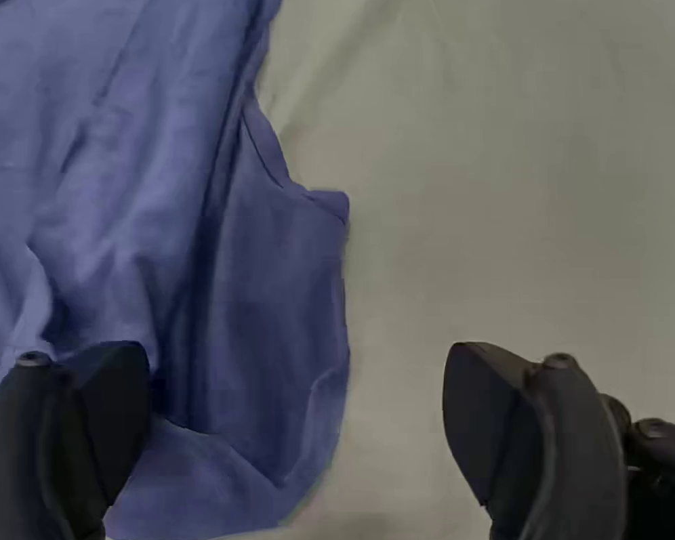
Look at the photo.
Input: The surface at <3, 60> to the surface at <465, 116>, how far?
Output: roughly 13.2 inches
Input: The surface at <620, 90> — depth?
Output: roughly 8.3 inches
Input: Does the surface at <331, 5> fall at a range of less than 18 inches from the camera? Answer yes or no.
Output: yes
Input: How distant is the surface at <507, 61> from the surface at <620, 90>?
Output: roughly 3.8 inches
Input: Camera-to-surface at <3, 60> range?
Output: roughly 7.4 inches
